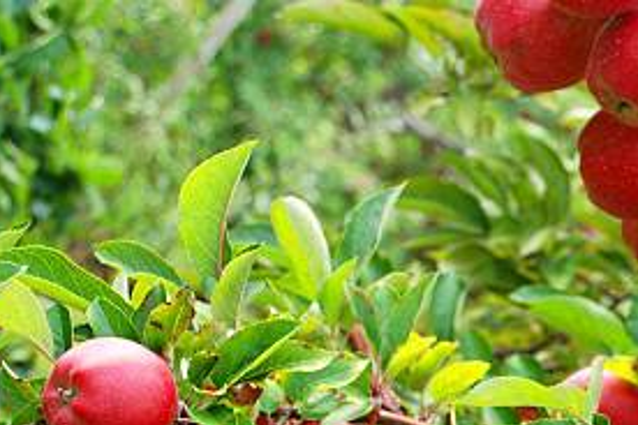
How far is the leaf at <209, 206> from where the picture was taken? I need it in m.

The depth is 1.485 metres.

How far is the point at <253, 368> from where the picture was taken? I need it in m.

The depth is 1.417 metres.

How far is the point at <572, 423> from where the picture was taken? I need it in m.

The depth is 1.430 metres.

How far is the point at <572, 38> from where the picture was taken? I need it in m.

The depth is 1.428 metres.

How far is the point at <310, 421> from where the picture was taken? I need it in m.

The depth is 1.510 metres.

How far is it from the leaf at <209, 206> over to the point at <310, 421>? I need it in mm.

About 133 millimetres apart.

